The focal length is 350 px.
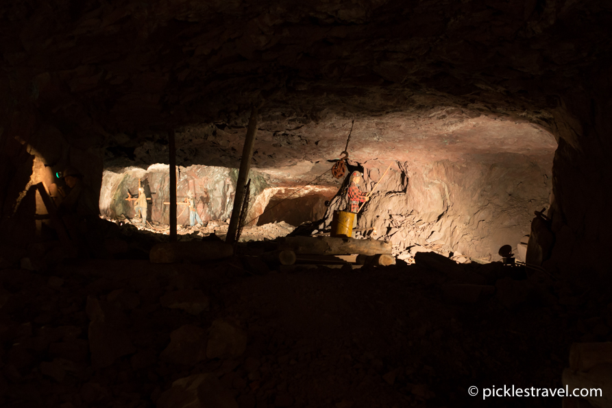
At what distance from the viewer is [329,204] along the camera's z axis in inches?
477

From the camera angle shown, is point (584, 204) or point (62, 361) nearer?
point (62, 361)

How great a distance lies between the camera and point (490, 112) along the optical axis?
19.4ft

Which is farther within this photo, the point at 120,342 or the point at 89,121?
the point at 89,121

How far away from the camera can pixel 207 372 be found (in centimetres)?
265

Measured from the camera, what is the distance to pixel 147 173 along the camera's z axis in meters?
21.3

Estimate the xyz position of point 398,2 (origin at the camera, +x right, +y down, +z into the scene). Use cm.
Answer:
(99, -215, 369)

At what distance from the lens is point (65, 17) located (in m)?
4.29

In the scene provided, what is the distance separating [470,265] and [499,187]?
20.0 ft

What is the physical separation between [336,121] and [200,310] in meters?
5.09

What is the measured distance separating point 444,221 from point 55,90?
9820 mm

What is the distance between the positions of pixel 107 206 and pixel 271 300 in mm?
19452

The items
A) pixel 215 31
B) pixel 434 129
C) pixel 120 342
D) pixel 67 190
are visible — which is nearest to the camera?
pixel 120 342

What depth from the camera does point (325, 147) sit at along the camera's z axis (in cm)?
960

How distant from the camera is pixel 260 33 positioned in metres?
4.31

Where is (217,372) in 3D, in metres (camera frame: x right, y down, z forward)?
(-0.69, 1.32, 2.71)

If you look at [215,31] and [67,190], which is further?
[67,190]

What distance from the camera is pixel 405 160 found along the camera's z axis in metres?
10.6

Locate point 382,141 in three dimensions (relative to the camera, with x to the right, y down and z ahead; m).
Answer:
(1.98, -1.60, 8.89)

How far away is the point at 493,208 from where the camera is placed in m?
9.97

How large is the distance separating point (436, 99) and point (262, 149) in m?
5.36

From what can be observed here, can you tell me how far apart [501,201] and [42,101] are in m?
10.7

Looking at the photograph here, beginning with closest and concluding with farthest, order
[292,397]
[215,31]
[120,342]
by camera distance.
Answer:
[292,397], [120,342], [215,31]
